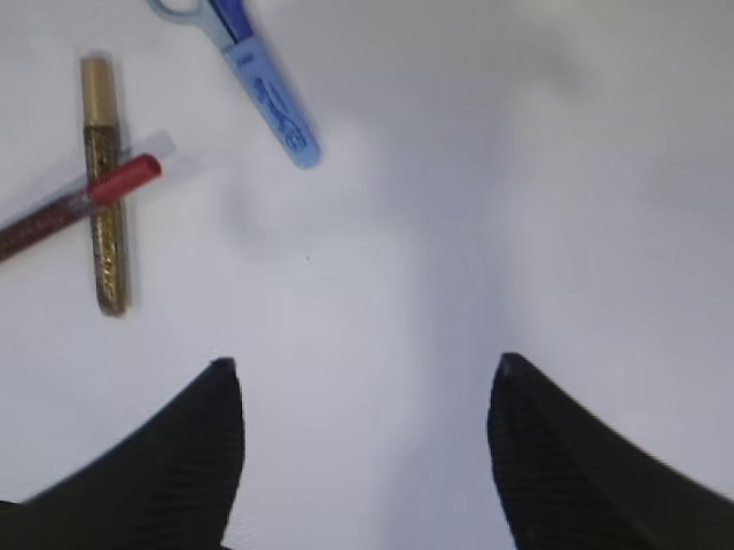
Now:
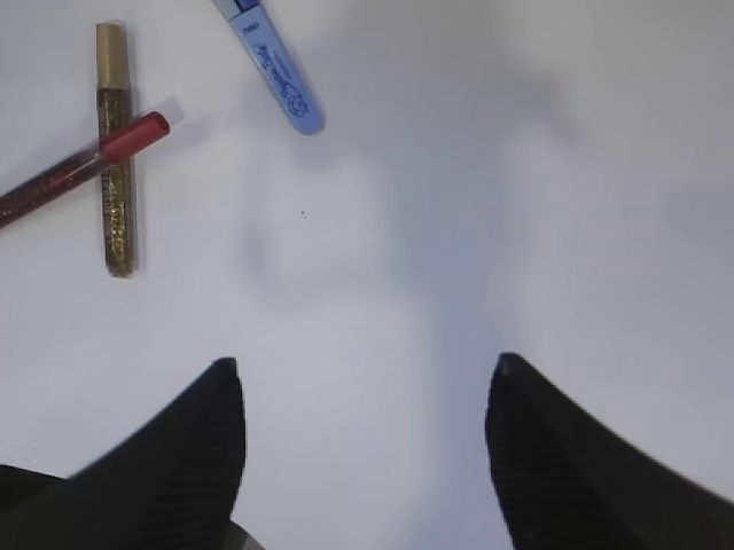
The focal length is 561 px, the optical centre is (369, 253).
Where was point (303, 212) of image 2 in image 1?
[302, 248]
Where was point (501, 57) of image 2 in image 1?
[507, 87]
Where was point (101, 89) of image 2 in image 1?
[88, 127]
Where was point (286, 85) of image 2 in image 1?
[283, 118]
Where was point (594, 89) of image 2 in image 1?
[603, 119]
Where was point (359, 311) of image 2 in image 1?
[361, 347]
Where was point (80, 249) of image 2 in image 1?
[71, 289]
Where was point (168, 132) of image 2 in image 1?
[159, 174]
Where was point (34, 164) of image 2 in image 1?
[19, 202]
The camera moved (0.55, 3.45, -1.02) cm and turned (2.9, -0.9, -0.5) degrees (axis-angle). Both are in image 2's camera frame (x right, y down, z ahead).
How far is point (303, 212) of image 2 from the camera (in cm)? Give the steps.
Same point in image 1: (302, 248)
Lens distortion: small
Corrected for the turn = (302, 248) rotated by (-2.9, 0.9, 0.5) degrees = (311, 276)
Shift in y = 276 - 212 = 64 px
Pixels from centre = 276 - 253 = 23 px
Depth = (focal length * move down - pixels from centre * move ahead) / shift = (561 * 3.45 - 23 * (-1.02)) / 64 = (1935.45 - (-23.46)) / 64 = 1958.91 / 64 = 30.6 cm
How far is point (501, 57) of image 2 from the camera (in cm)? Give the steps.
Same point in image 1: (507, 87)
Lens distortion: small
Corrected for the turn = (507, 87) rotated by (-2.9, 0.9, 0.5) degrees = (516, 118)
Shift in y = 118 - 57 = 61 px
Pixels from centre = 118 - 253 = -135 px
Depth = (focal length * move down - pixels from centre * move ahead) / shift = (561 * 3.45 - (-135) * (-1.02)) / 61 = (1935.45 - 137.7) / 61 = 1797.75 / 61 = 29.5 cm
